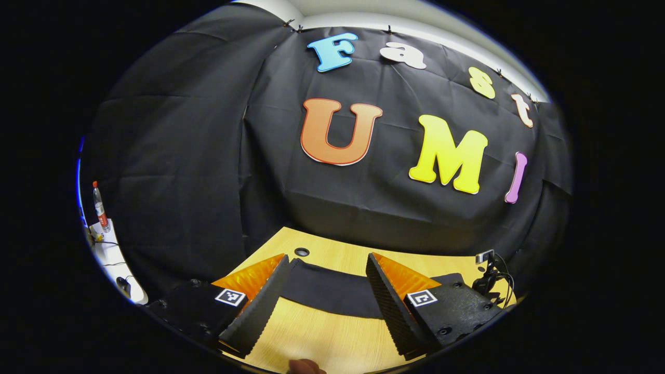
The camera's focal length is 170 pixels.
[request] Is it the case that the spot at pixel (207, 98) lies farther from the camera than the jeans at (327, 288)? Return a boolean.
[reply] true
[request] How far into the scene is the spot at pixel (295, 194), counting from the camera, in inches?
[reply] about 25.8 in
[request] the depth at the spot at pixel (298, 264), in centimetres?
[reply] about 44.6 cm
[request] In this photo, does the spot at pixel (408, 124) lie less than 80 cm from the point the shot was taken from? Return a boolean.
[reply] true
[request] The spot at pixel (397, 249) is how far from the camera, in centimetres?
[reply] about 62.2 cm
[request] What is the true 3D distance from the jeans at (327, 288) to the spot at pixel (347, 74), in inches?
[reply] about 34.1 in
